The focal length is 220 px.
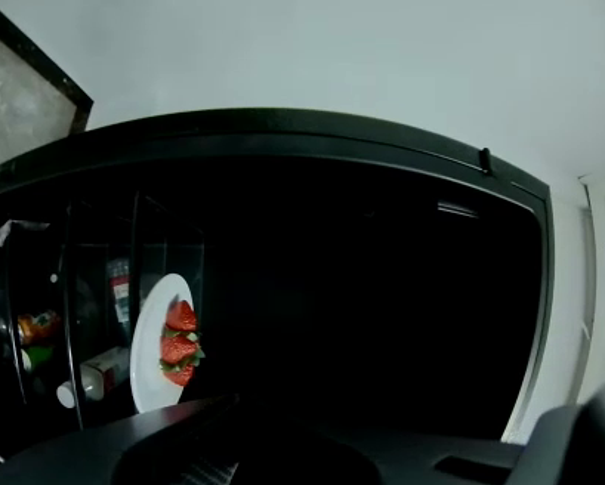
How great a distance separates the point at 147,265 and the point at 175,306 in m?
0.21

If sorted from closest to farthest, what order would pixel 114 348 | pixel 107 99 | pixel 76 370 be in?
pixel 76 370 < pixel 114 348 < pixel 107 99

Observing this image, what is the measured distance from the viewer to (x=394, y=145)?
5.71 inches

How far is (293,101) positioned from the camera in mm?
624

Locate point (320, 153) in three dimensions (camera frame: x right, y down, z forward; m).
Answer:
(0.012, -0.053, 0.135)

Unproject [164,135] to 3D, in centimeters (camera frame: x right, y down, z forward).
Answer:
(-8.2, -7.3, 12.2)

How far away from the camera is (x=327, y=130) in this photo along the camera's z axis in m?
0.14

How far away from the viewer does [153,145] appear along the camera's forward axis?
120 millimetres

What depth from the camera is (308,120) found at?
13.6cm

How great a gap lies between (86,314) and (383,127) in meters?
0.56

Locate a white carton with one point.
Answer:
[104,371]

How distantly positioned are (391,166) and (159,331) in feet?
0.76

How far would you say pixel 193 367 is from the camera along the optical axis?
18.8 centimetres

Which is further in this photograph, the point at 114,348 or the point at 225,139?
the point at 114,348

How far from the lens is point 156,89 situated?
1.946ft

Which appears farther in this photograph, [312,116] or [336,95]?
[336,95]

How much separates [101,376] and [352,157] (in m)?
0.44

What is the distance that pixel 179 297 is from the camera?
0.21 meters
